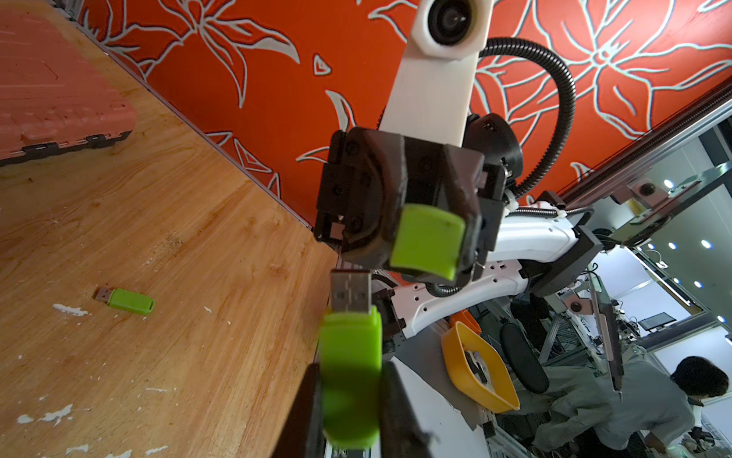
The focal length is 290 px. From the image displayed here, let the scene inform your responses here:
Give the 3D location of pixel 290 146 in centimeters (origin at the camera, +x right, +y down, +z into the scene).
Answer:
(-17.7, -18.4, 67.6)

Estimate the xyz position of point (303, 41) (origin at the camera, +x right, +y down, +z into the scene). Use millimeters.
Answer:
(-126, -353, 564)

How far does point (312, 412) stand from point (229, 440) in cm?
34.9

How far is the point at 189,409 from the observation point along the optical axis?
32.7 cm

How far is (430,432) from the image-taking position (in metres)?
0.602

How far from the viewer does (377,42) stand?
0.560 m

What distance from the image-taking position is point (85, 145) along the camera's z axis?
1.239 feet

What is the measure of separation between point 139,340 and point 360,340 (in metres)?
0.358

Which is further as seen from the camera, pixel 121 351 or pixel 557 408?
pixel 557 408

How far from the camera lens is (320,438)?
9.2 centimetres

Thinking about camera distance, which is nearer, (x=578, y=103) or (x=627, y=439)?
(x=578, y=103)

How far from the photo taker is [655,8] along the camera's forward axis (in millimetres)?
511

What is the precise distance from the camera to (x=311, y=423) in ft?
0.240

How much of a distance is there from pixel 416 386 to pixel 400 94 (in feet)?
2.039

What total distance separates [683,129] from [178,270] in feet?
3.016

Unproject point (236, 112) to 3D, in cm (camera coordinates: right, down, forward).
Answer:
(-29.3, -24.9, 64.1)

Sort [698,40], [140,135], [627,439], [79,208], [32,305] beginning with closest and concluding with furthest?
[32,305] < [79,208] < [140,135] < [698,40] < [627,439]

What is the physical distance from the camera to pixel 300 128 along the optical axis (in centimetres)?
65.4

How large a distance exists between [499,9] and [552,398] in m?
2.713

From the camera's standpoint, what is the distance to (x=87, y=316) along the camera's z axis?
0.301 meters

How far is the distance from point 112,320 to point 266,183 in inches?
18.18

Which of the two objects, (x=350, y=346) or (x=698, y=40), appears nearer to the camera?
(x=350, y=346)

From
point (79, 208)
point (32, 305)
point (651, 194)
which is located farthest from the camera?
point (651, 194)
